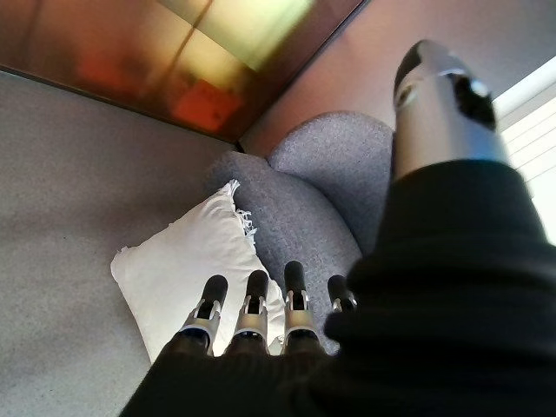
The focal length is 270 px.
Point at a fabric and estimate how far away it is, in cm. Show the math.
Location: (161, 275)
Opposite edges: (131, 310), (255, 254)
Size in the image = sqrt((255 - 131)**2 + (310 - 254)**2) = 136 px
Physical size ~ 30.8 cm
Distance from the camera = focal length * physical size / size in the image = 270 * 30.8 / 136 = 61.1 cm
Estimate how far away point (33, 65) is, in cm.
82.4
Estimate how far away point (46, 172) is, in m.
0.709
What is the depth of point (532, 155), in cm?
130.5
